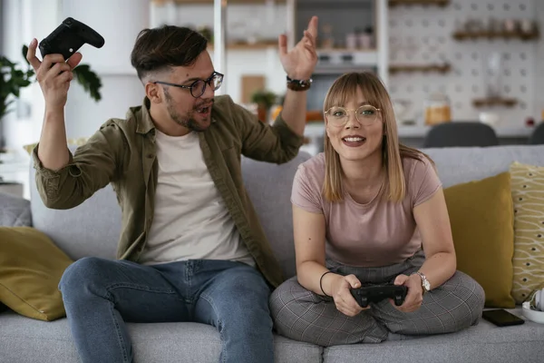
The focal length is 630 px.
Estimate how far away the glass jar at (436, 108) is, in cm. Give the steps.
Edges: (437, 91), (437, 124)
Physical size ≈ 26.1 cm
Apparent size = 124 - 91 = 33 px
Depth = focal length × physical size / apparent size = 630 × 26.1 / 33 = 498.3 cm
